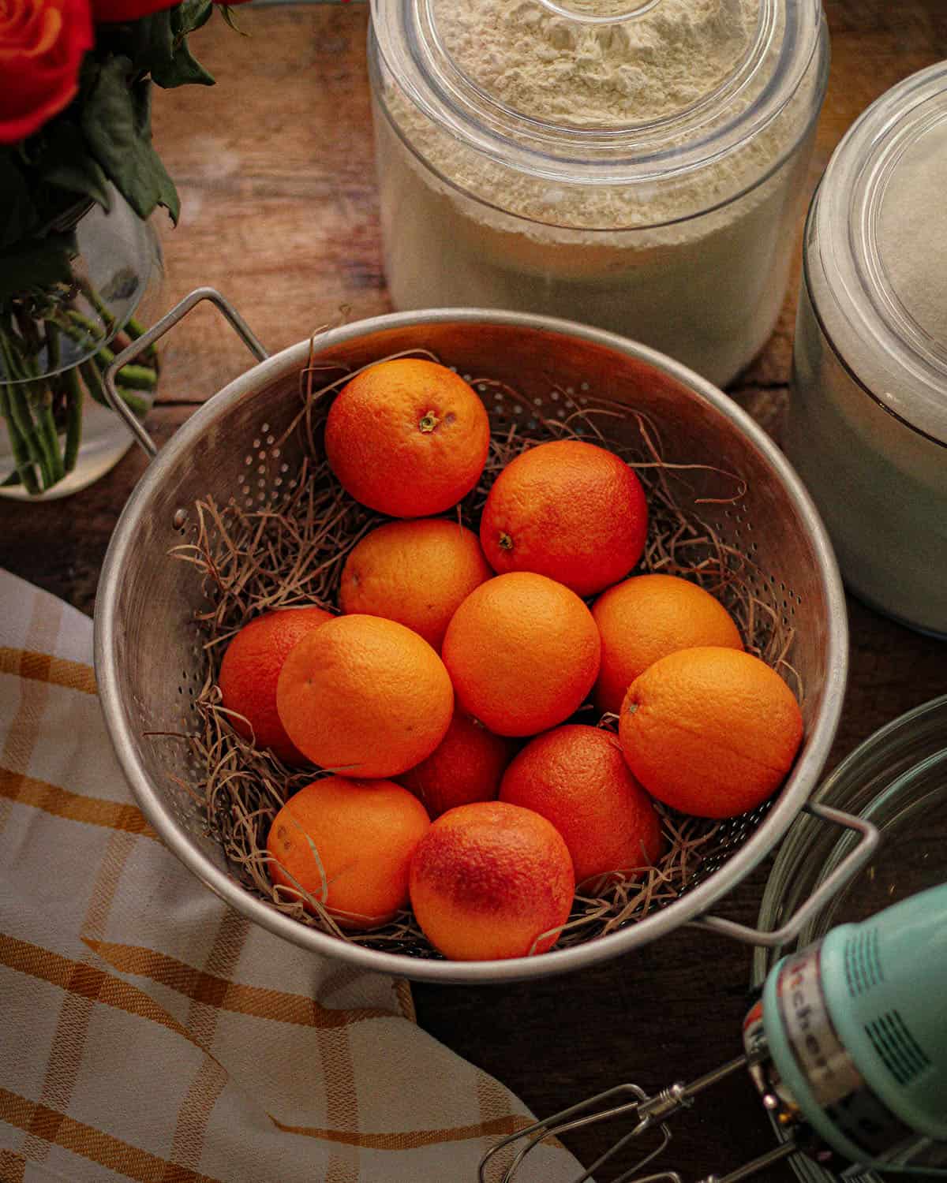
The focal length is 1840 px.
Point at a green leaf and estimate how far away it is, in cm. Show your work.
Position in the image: (128, 139)
Opposite edges: (103, 64), (175, 224)
Apparent span = sqrt((175 - 103)^2 + (224 - 64)^2) = 175 px
True span: about 6.7 cm
Distance from the camera = focal length * true span / apparent span = 1840 * 6.7 / 175 = 70.4 cm
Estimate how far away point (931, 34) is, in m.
1.02
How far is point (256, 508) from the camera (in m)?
0.87
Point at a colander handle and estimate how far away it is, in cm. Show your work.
Position in the image: (821, 891)
Opposite edges: (743, 943), (875, 827)
Apparent span = sqrt((875 - 743)^2 + (943 - 827)^2) = 176 px
True span: about 6.7 cm
Distance from the camera = focal length * true span / apparent span = 1840 * 6.7 / 176 = 70.0 cm
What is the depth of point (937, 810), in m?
0.87
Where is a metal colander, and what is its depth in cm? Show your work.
Position in the image: (262, 472)
Opposite edges: (102, 591), (830, 561)
Apparent span = sqrt((830 - 102)^2 + (591 - 561)^2) = 729 px
True span: about 31.9 cm
Distance from the camera = focal length * true span / apparent span = 1840 * 31.9 / 729 = 80.5 cm
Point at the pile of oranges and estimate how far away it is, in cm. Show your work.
Position in the image: (492, 685)
Opposite edges: (412, 359), (554, 941)
Apparent span = sqrt((554 - 412)^2 + (941 - 359)^2) = 599 px
True span: about 25.3 cm
Distance from the camera = focal length * true span / apparent span = 1840 * 25.3 / 599 = 77.7 cm
